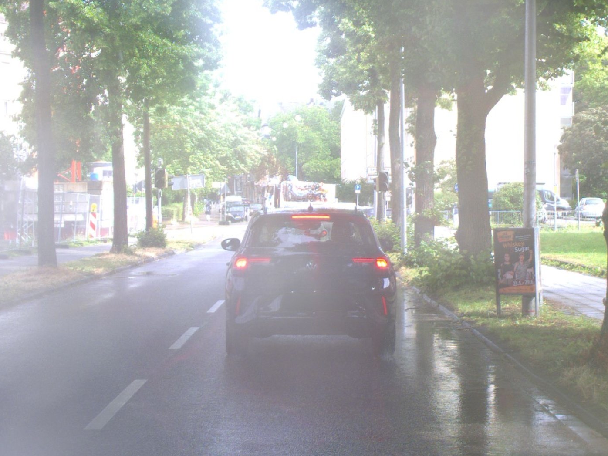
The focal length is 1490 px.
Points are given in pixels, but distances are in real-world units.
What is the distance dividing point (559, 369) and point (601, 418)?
2838 mm

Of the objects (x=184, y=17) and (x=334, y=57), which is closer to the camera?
(x=184, y=17)

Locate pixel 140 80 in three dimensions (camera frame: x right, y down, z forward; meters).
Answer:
(-4.66, -4.17, 42.40)

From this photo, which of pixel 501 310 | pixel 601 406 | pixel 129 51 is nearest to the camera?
pixel 601 406

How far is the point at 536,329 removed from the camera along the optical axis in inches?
728

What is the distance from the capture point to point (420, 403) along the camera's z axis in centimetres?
1224

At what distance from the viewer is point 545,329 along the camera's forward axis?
1866 centimetres

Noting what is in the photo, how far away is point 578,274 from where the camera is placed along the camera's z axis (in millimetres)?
35109

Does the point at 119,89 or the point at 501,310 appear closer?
the point at 501,310

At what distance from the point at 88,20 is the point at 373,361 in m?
28.9

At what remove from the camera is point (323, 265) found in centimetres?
1471

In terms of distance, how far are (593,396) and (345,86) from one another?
167 ft

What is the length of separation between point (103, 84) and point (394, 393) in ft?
99.4

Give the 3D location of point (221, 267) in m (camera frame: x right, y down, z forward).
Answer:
(-0.81, 0.39, 14.72)

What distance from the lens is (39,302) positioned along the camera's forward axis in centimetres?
2621

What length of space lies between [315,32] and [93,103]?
31.2 feet

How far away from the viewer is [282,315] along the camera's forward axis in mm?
14629

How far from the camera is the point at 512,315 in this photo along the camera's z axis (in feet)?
68.4

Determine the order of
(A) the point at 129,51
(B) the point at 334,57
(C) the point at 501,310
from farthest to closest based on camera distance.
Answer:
(B) the point at 334,57 → (A) the point at 129,51 → (C) the point at 501,310

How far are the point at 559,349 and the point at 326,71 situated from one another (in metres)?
45.2

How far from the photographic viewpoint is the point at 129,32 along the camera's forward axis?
42.6 meters

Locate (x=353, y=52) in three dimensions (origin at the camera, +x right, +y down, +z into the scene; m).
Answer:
(1.71, -5.96, 51.10)
